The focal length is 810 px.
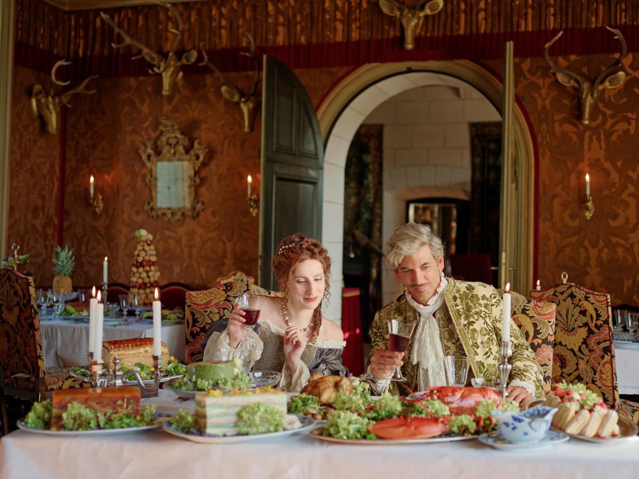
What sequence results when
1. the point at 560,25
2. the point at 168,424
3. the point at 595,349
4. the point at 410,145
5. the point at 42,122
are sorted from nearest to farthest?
1. the point at 168,424
2. the point at 595,349
3. the point at 560,25
4. the point at 42,122
5. the point at 410,145

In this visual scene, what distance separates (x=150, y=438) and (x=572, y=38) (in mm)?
5559

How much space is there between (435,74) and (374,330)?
14.2 ft

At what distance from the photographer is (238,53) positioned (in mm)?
7332

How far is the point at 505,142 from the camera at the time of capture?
224 inches

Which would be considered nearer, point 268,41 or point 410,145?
point 268,41

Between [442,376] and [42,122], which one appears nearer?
[442,376]

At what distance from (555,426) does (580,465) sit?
0.24m

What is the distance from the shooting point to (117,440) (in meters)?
1.91

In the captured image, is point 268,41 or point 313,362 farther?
point 268,41

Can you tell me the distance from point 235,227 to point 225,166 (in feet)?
1.89

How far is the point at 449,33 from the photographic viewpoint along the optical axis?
6759 mm

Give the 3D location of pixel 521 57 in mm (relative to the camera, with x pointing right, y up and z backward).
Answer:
(1654, 1497, -6621)

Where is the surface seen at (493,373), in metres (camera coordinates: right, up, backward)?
(0.64, -0.50, -2.99)

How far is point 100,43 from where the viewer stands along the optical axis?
7.86 meters

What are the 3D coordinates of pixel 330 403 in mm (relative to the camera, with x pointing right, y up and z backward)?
(31, -444, -2195)

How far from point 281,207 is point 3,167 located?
254cm

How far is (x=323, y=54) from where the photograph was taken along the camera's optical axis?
7133 mm

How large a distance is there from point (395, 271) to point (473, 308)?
1.08ft

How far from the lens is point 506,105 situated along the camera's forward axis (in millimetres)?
5737

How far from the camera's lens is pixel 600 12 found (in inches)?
253

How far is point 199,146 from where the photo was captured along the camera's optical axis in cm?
751

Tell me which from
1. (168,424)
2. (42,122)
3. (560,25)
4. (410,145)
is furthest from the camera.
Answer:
(410,145)
